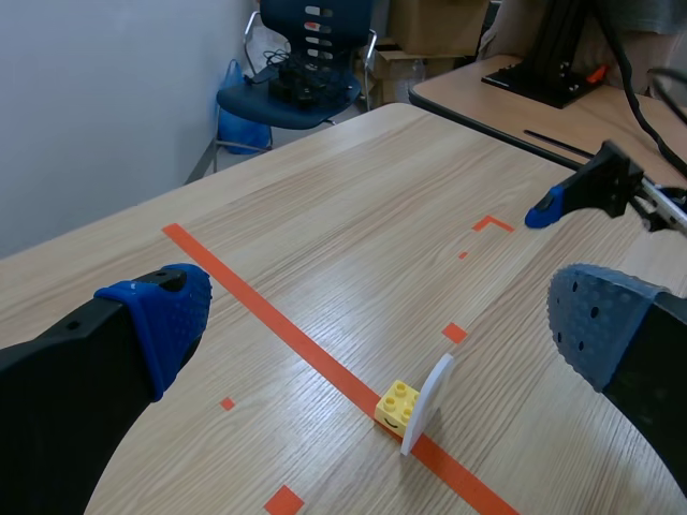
- Work out how far point column 132, row 199 is from the camera's viewpoint. (in inches) Use a full sentence.
- From the lens, point column 132, row 199 is about 52.1 inches away.
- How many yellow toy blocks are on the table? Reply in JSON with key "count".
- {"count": 1}
- Estimate, in the real 3D scene, the distance from point column 647, row 76 to point column 449, row 55. (in inches) Use a full sentence.
- The estimated distance from point column 449, row 55 to point column 647, row 76 is 55.2 inches.
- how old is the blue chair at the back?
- I can't tell the chair's age from a photo.
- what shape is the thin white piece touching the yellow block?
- Flat and round, like a disc
- Distance, point column 530, row 319 to the yellow brick near column 397, row 403 in inches? Use a full sentence.
- The distance separating point column 530, row 319 and the yellow brick near column 397, row 403 is roughly 7.4 inches.
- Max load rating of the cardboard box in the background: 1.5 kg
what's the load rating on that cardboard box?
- The cardboard box is rated for a max load of 1.5 kg.
